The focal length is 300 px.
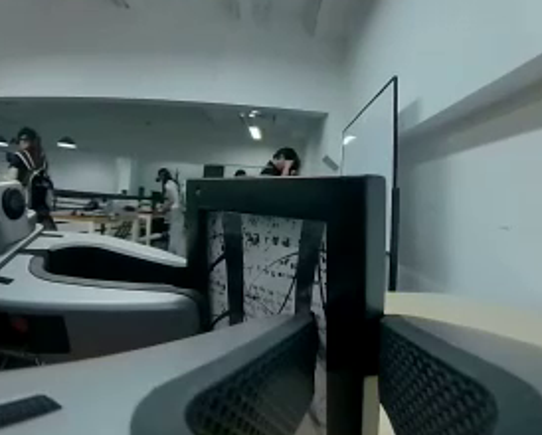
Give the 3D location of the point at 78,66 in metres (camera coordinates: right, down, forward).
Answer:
(-2.519, -1.741, 3.303)

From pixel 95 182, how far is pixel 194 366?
5590 mm

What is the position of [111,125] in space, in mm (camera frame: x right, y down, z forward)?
(-2633, -1378, 4634)

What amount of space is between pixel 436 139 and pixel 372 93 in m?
0.898

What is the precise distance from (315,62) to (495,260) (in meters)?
3.225

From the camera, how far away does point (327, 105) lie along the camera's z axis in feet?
11.247

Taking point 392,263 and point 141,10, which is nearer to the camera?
point 392,263

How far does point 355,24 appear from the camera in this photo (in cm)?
278.7

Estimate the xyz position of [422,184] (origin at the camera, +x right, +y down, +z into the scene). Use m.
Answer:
(0.911, -0.179, 1.647)

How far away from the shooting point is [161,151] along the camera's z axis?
184.57 inches

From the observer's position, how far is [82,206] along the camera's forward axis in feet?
12.401

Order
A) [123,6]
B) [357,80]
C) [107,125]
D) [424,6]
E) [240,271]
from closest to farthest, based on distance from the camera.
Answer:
[240,271]
[424,6]
[357,80]
[123,6]
[107,125]

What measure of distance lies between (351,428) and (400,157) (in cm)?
215.6

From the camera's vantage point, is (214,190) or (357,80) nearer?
(214,190)

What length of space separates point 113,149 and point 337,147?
3.557 metres

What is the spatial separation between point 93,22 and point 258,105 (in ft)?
8.137

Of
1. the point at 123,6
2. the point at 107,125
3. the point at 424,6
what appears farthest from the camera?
the point at 107,125

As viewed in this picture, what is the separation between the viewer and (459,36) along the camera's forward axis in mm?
907

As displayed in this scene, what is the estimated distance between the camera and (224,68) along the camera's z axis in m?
3.348

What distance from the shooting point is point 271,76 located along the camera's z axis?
337.1cm

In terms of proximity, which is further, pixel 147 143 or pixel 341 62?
pixel 147 143

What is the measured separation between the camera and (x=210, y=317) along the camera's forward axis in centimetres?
15.1

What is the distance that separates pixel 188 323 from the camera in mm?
149
